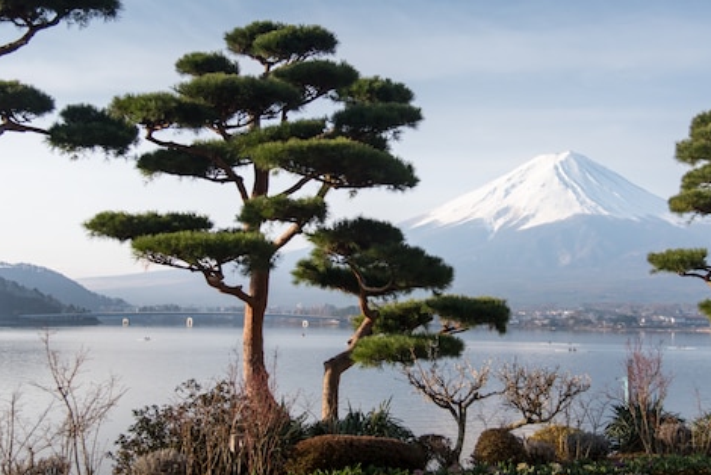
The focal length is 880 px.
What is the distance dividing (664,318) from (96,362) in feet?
161

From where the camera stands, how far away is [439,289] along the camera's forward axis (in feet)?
33.7

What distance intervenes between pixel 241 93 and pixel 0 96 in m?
2.51

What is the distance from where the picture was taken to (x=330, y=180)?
9.98 metres

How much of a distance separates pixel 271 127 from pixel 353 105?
4.15 ft

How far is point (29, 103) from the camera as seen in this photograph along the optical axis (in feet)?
28.7

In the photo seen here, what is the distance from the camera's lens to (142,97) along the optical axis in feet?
30.9

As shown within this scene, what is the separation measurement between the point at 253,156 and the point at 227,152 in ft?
2.28

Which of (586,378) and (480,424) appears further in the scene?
(480,424)

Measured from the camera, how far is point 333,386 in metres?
10.1

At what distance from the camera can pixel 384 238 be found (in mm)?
10193

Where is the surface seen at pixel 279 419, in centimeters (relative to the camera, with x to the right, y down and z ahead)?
(-69, 164, 802)

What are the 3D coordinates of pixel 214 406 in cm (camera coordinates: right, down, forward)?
(-117, 140, 740)

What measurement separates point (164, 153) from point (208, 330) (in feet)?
208

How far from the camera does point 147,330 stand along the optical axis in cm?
6445

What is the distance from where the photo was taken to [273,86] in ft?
32.7

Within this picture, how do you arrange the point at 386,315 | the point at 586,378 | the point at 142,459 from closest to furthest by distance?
the point at 142,459 < the point at 586,378 < the point at 386,315

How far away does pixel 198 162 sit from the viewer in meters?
10.4

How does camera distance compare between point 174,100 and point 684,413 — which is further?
point 684,413

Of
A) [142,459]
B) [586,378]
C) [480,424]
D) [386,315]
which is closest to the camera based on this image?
[142,459]

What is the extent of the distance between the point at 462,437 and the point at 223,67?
549cm

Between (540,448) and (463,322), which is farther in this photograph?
(463,322)

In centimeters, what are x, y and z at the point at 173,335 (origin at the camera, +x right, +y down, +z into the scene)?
(-1124, 602, 5514)
